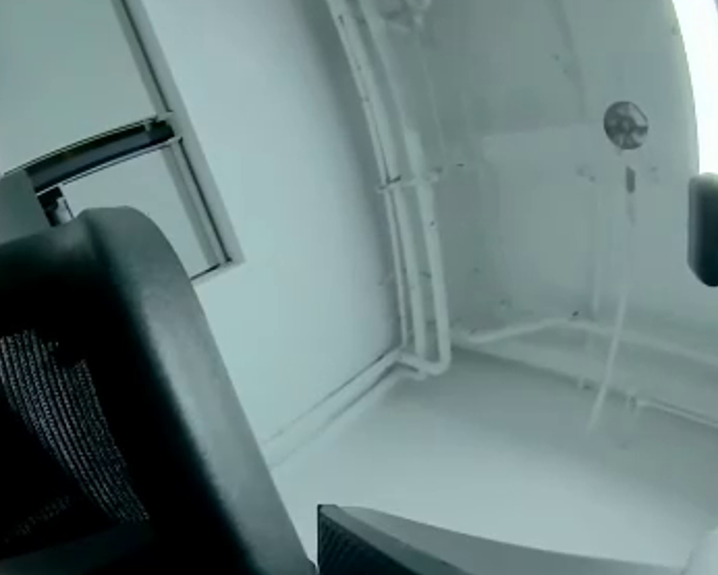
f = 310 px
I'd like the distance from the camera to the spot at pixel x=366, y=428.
2059 millimetres.
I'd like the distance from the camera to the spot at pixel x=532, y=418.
2002 millimetres.
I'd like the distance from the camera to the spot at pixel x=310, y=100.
1745 millimetres.
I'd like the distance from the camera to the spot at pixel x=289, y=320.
1722 millimetres.
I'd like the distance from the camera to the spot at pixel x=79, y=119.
1004 millimetres.
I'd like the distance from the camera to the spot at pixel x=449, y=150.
2272 millimetres.
